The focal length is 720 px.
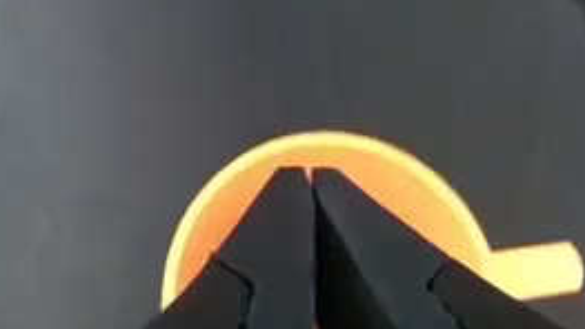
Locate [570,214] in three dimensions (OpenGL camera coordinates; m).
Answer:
(0.112, -0.020, -0.304)

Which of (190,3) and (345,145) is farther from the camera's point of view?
(190,3)

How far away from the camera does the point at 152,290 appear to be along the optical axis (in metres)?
0.27

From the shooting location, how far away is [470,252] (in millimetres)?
194

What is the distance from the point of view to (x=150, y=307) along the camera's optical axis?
0.27 m

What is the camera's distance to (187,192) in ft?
0.92

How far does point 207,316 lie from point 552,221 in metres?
0.26

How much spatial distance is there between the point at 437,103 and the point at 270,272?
0.24 m

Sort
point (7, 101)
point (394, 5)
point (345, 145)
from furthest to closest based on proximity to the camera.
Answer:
point (394, 5) > point (7, 101) > point (345, 145)

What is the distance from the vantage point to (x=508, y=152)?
30.6cm

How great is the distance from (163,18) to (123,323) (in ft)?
0.40

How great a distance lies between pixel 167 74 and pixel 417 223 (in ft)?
0.43

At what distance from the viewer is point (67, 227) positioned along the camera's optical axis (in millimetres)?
269

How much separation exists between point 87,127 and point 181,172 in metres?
0.04

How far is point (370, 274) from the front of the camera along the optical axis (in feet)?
0.24

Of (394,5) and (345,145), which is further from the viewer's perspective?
(394,5)

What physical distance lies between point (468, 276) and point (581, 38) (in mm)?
282

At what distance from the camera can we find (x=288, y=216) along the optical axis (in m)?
0.09

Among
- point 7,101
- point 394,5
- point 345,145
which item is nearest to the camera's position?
point 345,145

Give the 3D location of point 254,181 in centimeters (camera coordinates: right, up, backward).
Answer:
(-1.0, -0.4, -19.4)

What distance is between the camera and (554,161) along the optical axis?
12.13 inches

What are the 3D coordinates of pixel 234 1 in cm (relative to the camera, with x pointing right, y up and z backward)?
(-2.5, 7.0, -30.1)
